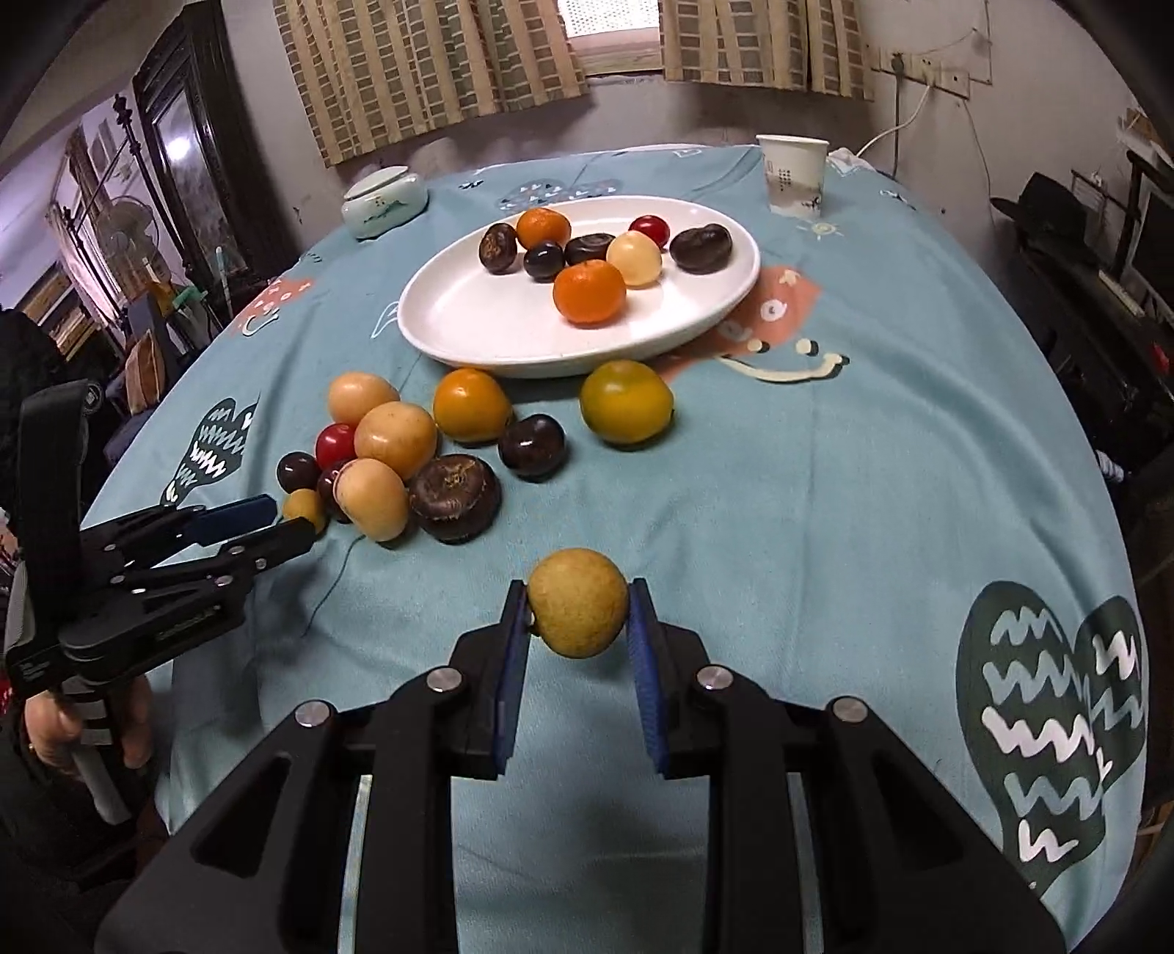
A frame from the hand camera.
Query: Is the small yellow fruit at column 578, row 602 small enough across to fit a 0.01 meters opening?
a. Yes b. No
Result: b
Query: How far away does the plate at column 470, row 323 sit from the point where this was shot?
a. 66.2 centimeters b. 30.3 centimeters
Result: b
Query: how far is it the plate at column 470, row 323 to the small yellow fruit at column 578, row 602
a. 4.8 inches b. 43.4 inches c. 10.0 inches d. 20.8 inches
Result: c
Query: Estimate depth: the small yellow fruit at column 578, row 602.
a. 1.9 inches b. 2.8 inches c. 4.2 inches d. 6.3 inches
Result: c
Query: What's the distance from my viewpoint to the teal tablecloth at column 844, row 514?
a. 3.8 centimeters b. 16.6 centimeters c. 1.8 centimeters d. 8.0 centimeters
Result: b
